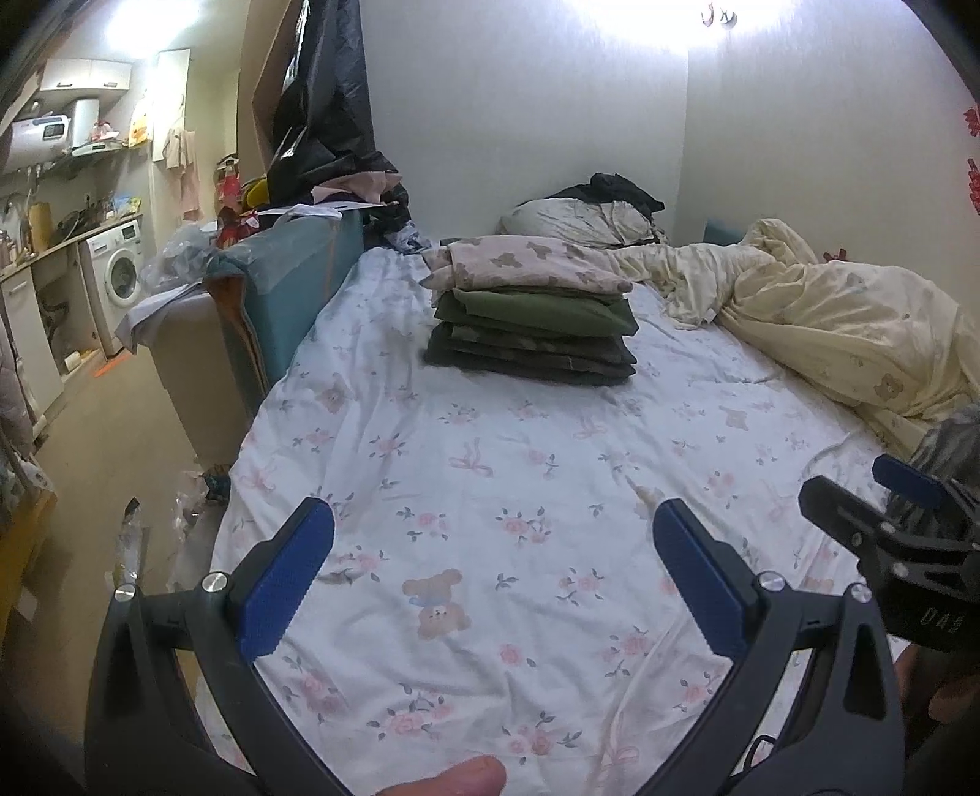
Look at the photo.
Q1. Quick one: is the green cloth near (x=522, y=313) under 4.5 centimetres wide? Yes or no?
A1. no

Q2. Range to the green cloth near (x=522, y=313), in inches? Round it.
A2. From the lens, the green cloth near (x=522, y=313) is about 20 inches away.

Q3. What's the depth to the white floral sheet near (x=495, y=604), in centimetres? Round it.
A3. Along the camera's viewing axis, the white floral sheet near (x=495, y=604) is 27 centimetres out.

